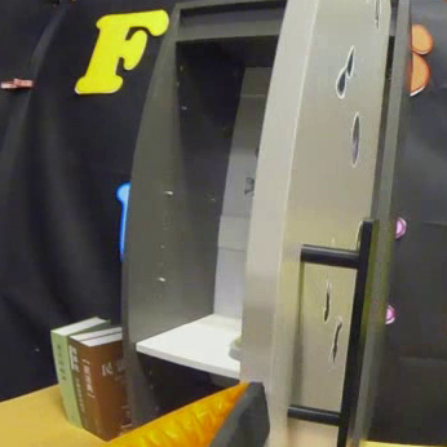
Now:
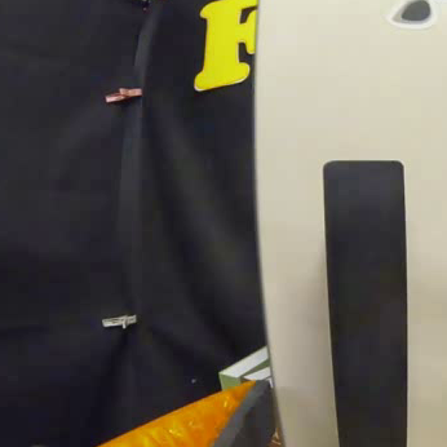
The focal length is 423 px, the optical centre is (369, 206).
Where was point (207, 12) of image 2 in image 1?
[102, 23]
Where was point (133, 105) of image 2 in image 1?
[22, 95]
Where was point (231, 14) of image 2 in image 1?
[121, 30]
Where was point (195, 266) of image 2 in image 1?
[45, 246]
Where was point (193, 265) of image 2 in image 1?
[43, 245]
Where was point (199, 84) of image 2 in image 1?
[79, 88]
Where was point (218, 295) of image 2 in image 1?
[61, 274]
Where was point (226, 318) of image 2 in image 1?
[68, 296]
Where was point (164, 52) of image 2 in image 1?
[58, 52]
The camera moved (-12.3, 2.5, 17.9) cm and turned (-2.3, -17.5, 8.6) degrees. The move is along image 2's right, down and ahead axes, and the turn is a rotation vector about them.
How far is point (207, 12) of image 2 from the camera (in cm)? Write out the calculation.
Match in image 1: (102, 23)
Lens distortion: too large to triangulate
Depth ≈ 92.4 cm
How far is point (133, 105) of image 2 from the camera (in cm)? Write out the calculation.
Match in image 1: (22, 95)
Lens distortion: too large to triangulate
Depth ≈ 96.2 cm
